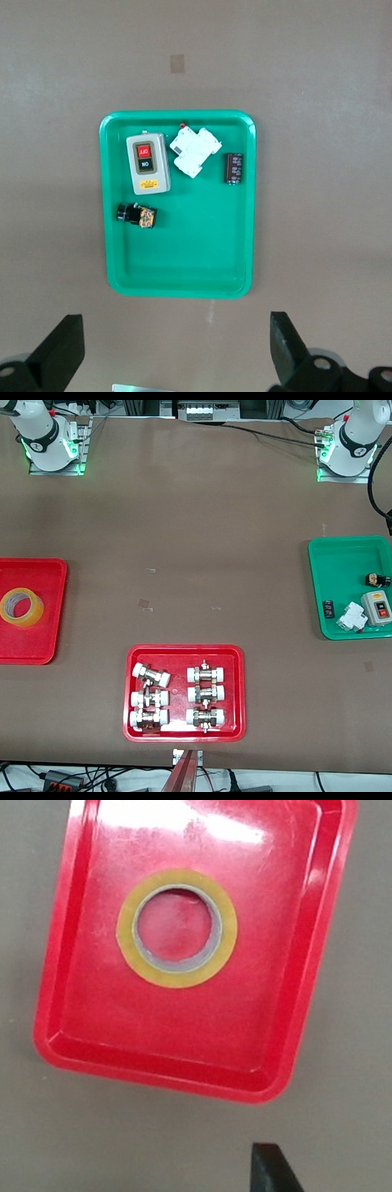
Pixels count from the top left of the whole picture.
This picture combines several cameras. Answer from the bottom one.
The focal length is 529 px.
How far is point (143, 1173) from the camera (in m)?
0.580
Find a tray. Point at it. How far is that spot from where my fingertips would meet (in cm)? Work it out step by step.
Where the fingertips would meet: at (100, 1154), depth ≈ 16.4 cm
Tray: at (159, 1029), depth ≈ 55.3 cm
Ahead = object depth - fingertip depth = 55.3 - 16.4 = 38.9 cm
Right of the fingertips ≈ 3.6 cm
Down from the fingertips ≈ 1.0 cm
Straight-line distance = sqrt(ahead^2 + right^2 + down^2) = sqrt(38.9^2 + 3.6^2 + 1.0^2) = 39.1 cm
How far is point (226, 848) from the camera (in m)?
0.521
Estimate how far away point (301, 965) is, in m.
0.517
